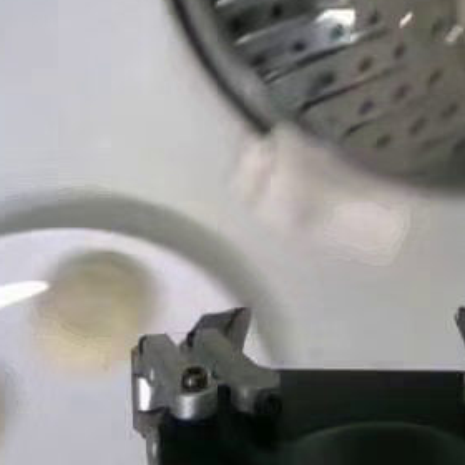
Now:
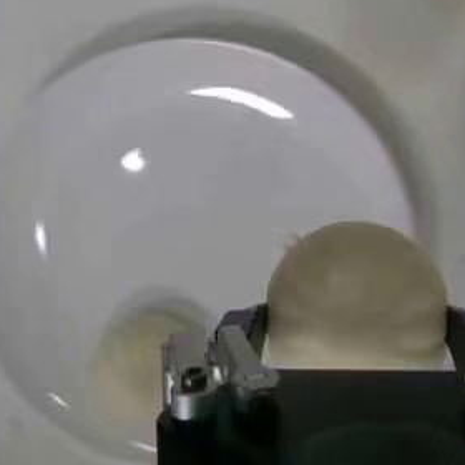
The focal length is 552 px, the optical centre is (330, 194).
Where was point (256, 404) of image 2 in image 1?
on the gripper
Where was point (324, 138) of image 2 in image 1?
[159, 292]
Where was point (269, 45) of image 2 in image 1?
[86, 219]
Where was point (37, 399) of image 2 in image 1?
out of view
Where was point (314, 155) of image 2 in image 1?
[154, 308]
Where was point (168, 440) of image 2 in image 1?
on the gripper
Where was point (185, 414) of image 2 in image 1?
on the gripper
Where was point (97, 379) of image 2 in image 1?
out of view
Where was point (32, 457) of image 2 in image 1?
out of view
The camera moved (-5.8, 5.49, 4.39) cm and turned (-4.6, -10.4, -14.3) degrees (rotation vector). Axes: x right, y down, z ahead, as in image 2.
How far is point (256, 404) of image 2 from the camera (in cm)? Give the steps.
Same point in image 1: it moves with the camera, so can't triangulate
Depth by eye ≈ 14.8 cm
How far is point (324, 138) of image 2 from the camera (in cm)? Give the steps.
Same point in image 1: (159, 292)
Lens distortion: small
Without the rotation = (159, 292) rotated by (4.6, 10.4, 14.3) degrees = (252, 213)
Disparity in y = 213 − 138 = 75 px
Pixels from centre = 213 − 194 = 19 px
Depth = (focal length × move down − pixels from centre × move ahead) ÷ disparity = (552 × 5.49 − 19 × 4.39) ÷ 75 = (3030.48 − 83.41) ÷ 75 = 2947.07 ÷ 75 = 39.3 cm
